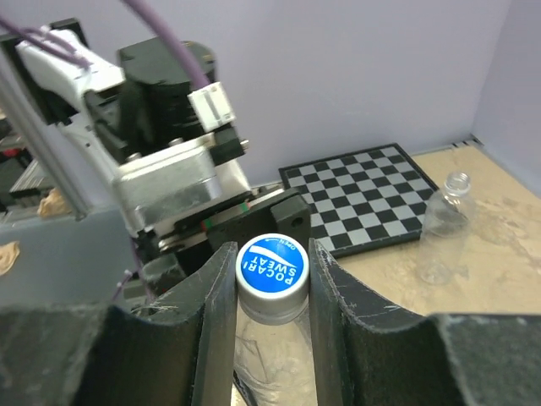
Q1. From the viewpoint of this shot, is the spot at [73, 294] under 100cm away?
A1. Yes

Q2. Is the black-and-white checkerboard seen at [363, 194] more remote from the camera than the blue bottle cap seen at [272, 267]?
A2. Yes

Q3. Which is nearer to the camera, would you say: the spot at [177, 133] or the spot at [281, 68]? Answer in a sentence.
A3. The spot at [177, 133] sits closer.

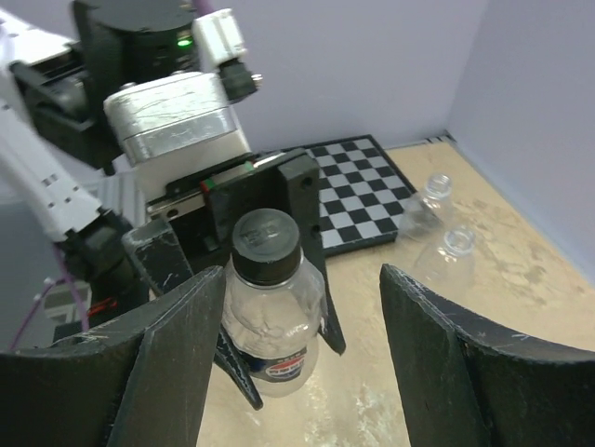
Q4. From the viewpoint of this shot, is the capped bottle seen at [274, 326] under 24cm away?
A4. Yes

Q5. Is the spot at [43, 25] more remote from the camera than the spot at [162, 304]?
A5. Yes

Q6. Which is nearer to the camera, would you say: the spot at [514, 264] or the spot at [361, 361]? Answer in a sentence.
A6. The spot at [361, 361] sits closer.

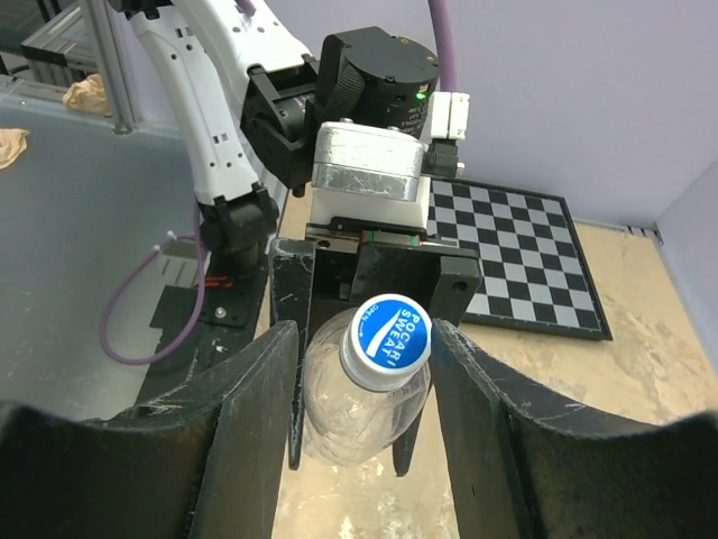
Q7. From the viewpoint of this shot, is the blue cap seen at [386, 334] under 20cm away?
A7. Yes

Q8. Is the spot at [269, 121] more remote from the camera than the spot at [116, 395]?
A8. No

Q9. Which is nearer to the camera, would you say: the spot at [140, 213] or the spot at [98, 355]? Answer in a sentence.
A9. The spot at [98, 355] sits closer.

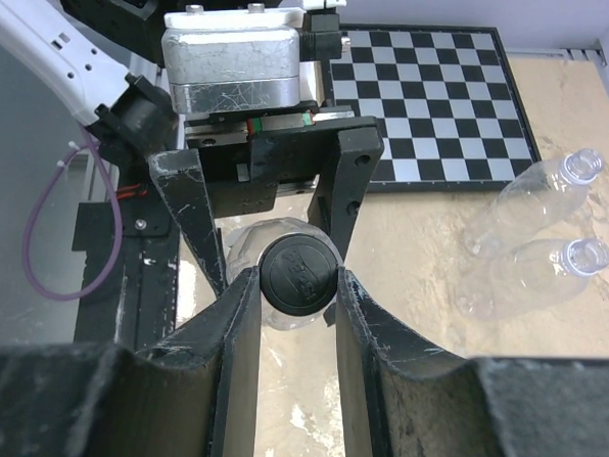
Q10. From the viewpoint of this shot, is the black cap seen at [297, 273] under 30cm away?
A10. Yes

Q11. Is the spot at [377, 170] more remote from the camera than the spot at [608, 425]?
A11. Yes

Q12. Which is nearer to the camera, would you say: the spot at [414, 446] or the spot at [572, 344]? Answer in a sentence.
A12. The spot at [414, 446] sits closer.

